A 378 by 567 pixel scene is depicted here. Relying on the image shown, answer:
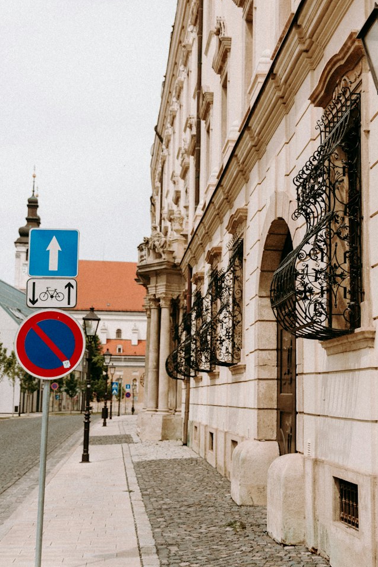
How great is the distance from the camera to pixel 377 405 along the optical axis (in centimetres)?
686

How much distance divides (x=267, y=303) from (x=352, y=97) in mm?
4960

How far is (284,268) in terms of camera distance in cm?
854

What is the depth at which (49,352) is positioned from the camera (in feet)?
25.2

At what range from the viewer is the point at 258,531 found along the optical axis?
985 cm

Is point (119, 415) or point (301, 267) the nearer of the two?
point (301, 267)

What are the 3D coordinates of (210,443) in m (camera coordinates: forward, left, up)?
(18.75, -0.45, -3.38)

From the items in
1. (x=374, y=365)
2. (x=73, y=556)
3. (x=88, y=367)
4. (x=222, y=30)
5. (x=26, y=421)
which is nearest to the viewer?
(x=374, y=365)

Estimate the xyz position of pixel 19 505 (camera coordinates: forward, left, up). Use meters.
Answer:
(12.60, 2.38, -3.12)

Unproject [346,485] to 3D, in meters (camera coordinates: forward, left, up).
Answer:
(7.88, -1.41, -1.81)

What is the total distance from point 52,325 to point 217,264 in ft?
35.7

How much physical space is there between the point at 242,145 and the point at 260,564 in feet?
23.2

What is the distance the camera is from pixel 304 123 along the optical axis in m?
9.69

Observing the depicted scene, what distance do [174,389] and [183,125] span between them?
8.60m

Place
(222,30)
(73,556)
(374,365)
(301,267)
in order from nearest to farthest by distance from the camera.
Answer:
(374,365) → (73,556) → (301,267) → (222,30)

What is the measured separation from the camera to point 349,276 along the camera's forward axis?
304 inches

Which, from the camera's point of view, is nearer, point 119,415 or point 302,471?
point 302,471

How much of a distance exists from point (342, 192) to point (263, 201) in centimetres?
431

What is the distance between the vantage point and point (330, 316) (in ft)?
25.5

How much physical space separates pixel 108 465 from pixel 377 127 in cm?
1324

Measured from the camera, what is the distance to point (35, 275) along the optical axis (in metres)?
7.94

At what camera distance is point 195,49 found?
83.1 feet
